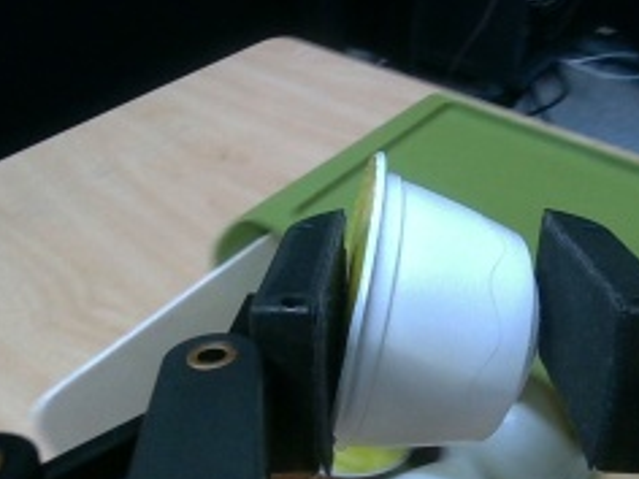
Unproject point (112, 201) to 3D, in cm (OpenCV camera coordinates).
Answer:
(-15.0, -2.8, 44.8)

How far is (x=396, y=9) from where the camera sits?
1528 mm

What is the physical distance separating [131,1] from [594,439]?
1.121 metres

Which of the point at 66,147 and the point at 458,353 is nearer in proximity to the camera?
the point at 458,353

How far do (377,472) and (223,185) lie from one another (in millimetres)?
305

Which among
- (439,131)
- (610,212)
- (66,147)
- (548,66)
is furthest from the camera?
(548,66)

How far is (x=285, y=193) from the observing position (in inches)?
8.80

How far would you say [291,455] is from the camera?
0.079 m

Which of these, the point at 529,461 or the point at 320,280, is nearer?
the point at 320,280

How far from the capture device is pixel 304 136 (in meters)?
0.498

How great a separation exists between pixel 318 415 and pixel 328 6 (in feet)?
4.964

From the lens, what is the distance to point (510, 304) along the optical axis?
0.294 feet

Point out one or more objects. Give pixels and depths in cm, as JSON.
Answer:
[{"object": "green lid", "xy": [567, 182], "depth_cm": 22.5}, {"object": "box", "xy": [136, 385], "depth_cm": 20.5}]

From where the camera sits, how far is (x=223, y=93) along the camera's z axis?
22.30 inches

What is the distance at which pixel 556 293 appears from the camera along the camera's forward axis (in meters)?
0.090

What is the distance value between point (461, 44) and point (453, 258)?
61.41 inches

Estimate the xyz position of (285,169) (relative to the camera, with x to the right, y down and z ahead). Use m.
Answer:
(-0.025, -0.055, 0.463)

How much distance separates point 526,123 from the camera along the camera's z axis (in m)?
0.256
